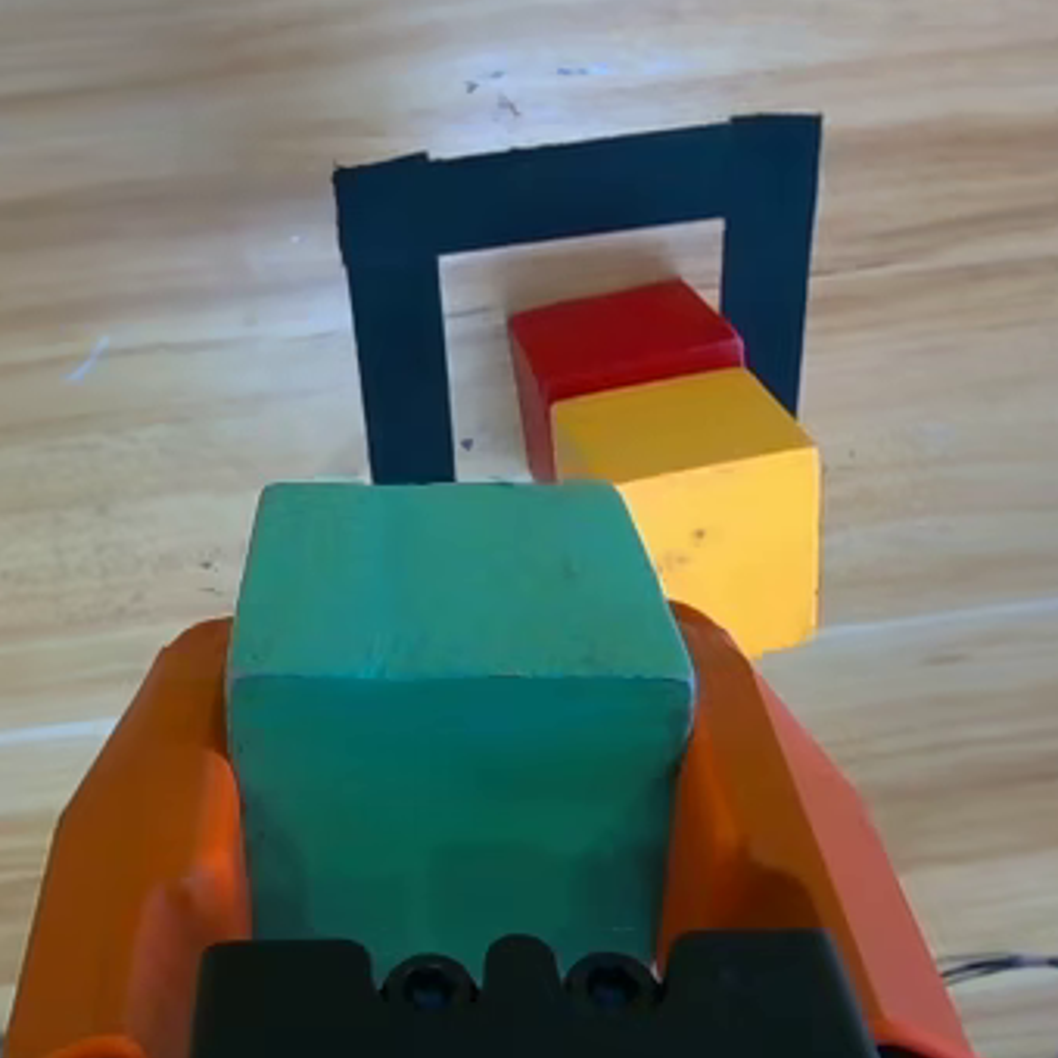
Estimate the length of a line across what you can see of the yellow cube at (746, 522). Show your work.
Actual span ≈ 5.2 cm
Endpoints: (621, 390), (818, 598)
Apparent span = √((818 − 621)² + (598 − 390)²) = 286 px
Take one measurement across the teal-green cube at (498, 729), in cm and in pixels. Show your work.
Actual span ≈ 4.2 cm
Endpoints: (228, 732), (689, 727)
Apparent span = √((689 − 228)² + (732 − 727)²) = 461 px
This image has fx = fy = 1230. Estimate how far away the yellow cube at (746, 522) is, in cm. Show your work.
Depth = focal length × actual span / apparent span = 1230 × 5.2 / 286 = 22.4 cm
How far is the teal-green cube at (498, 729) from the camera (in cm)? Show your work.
Depth = focal length × actual span / apparent span = 1230 × 4.2 / 461 = 11.2 cm
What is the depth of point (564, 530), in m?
0.128
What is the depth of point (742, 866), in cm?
10.1
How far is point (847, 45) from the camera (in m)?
0.247
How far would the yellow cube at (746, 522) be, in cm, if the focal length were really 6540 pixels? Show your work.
Depth = focal length × actual span / apparent span = 6540 × 5.2 / 286 = 118.9 cm
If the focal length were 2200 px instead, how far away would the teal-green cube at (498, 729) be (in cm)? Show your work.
Depth = focal length × actual span / apparent span = 2200 × 4.2 / 461 = 20.0 cm
